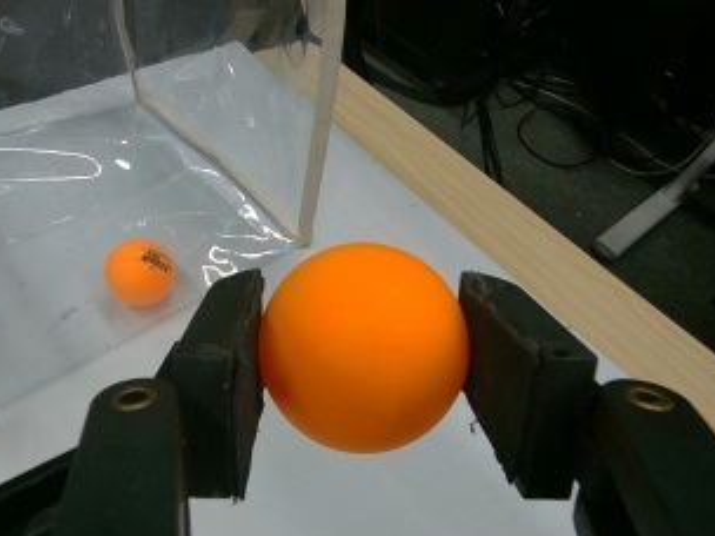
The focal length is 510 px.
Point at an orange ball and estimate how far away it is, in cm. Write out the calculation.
Position in the image: (137, 264)
Endpoints: (104, 272), (175, 272)
Size in pixels = 175 - 104 = 71 px
Physical size ≈ 3.9 cm
Depth = focal length × physical size / size in pixels = 510 × 3.9 / 71 = 28.0 cm
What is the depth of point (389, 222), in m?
0.389
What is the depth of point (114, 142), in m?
0.393
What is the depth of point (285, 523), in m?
0.257
